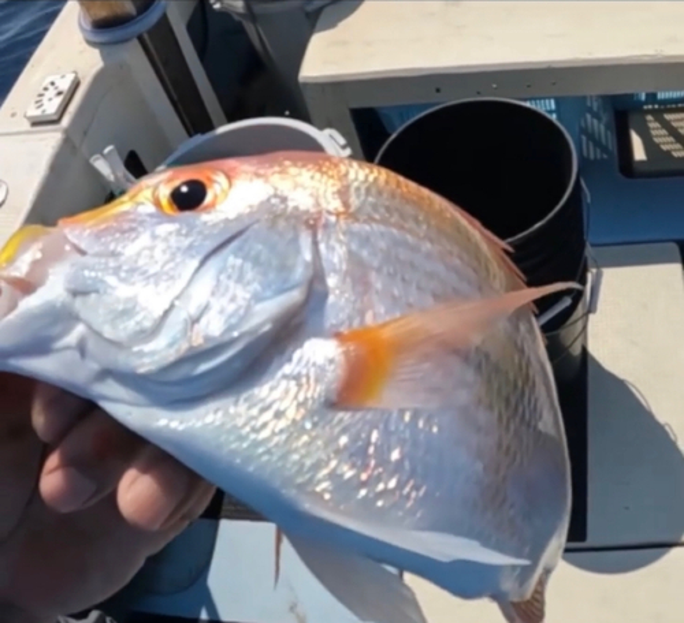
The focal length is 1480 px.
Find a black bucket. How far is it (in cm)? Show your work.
Pixel: (510, 197)
Opposite edges: (448, 104), (584, 342)
Size in pixels = √((584 − 448)² + (342 − 104)²) = 274 px
Physical size ≈ 36.0 cm
Distance = focal length × physical size / size in pixels = 1480 × 36.0 / 274 = 194.5 cm
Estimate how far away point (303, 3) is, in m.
2.264
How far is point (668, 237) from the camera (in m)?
2.184
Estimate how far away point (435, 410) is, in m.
1.046
